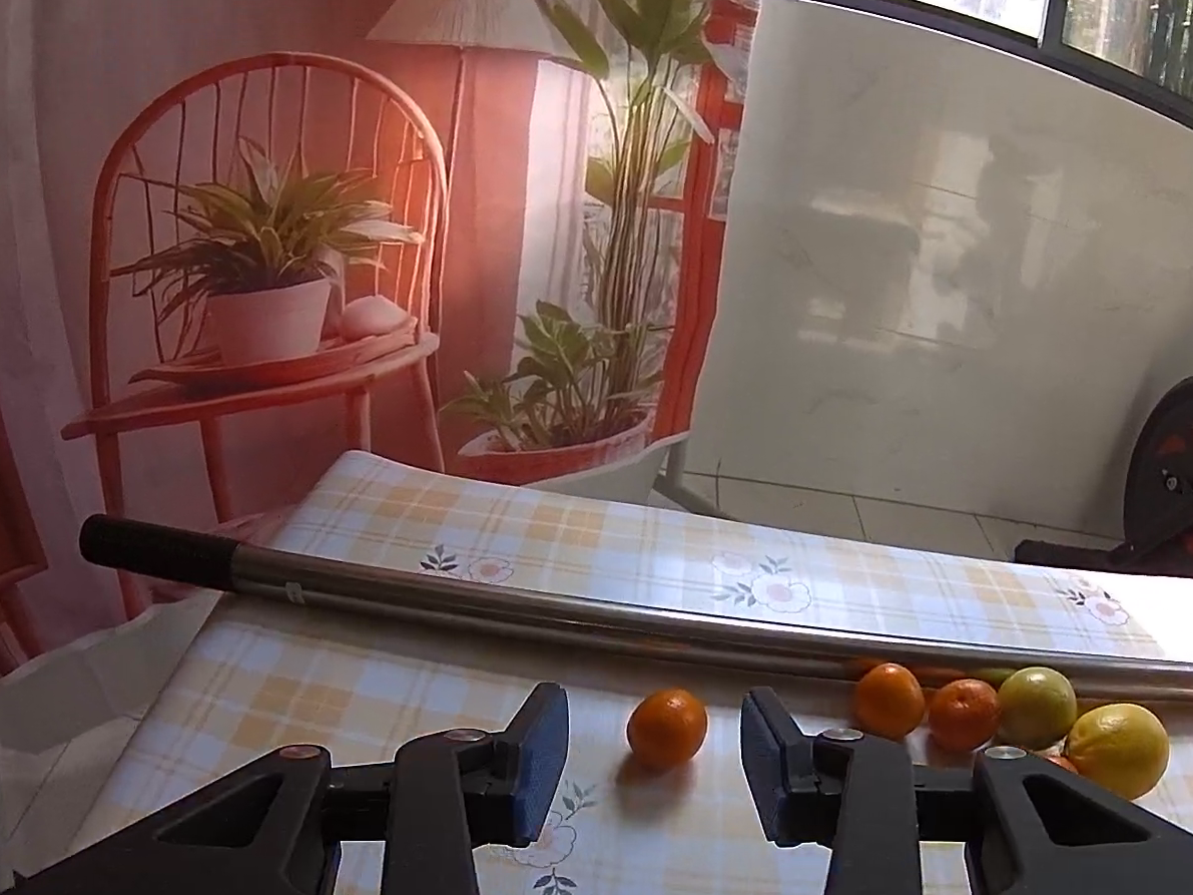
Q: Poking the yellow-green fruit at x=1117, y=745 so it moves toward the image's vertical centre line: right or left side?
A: right
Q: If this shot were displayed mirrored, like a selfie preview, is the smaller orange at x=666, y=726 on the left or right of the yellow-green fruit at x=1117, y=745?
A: right
